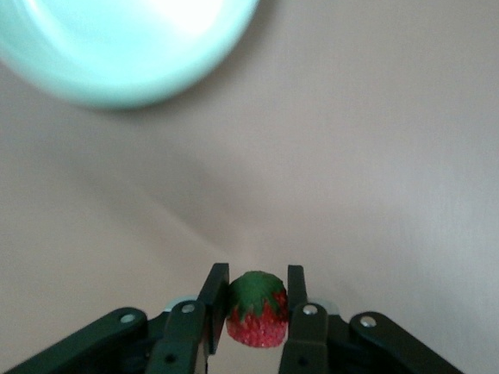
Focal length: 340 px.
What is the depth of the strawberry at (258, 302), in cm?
13.3
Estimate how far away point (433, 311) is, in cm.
24.2
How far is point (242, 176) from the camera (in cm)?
23.4
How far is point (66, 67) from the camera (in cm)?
21.4
